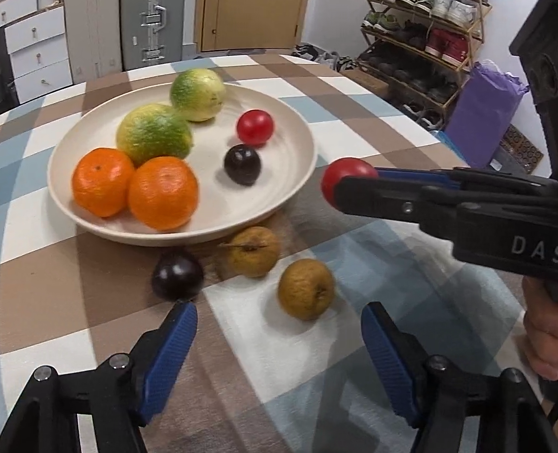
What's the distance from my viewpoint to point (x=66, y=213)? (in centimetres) 12.1 cm
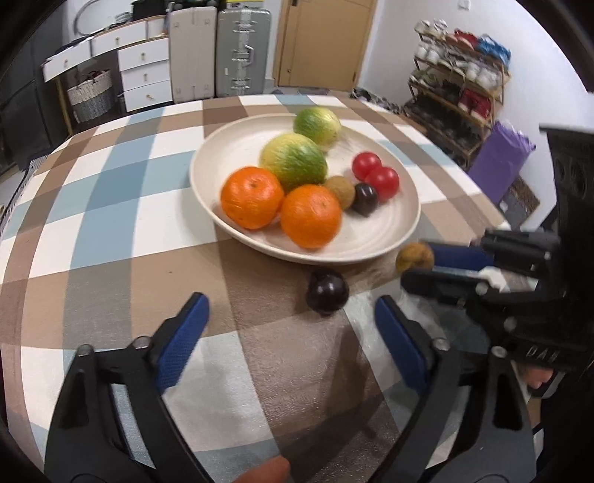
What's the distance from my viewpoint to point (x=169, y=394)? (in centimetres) 8.6 cm
